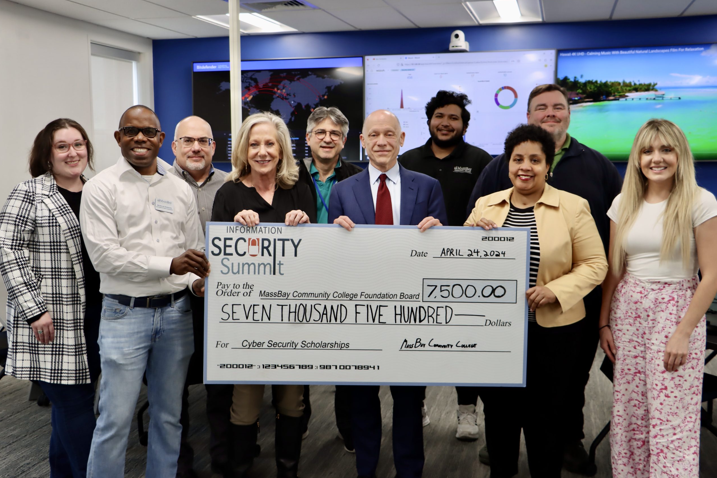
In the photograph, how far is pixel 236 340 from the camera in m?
2.05

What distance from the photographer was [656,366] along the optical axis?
1.90 metres

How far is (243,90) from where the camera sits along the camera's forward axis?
244 inches

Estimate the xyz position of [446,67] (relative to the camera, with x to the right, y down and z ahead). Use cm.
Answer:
(93, -182, 562)

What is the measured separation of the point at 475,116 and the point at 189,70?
3.51 metres

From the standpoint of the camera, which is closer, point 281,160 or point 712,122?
point 281,160

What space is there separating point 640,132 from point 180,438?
214cm

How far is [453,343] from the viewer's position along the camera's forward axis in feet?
6.76

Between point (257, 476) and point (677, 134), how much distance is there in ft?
7.39

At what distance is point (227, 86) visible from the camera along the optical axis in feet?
20.6

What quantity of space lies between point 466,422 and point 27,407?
265 centimetres

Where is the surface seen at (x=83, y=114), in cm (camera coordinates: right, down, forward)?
(-297, -134, 574)

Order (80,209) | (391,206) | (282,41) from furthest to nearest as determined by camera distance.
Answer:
1. (282,41)
2. (391,206)
3. (80,209)

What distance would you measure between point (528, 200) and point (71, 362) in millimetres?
1876

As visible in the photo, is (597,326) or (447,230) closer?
(447,230)

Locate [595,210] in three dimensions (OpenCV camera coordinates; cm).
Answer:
(108, -13, 240)

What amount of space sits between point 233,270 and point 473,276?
917mm

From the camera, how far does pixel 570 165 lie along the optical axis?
97.2 inches

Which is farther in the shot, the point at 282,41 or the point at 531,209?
the point at 282,41

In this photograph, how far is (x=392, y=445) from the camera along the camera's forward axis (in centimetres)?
262

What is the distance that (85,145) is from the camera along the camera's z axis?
7.25ft

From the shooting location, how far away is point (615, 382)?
2034 millimetres

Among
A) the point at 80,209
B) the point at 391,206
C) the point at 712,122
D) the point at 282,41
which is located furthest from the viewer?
the point at 282,41
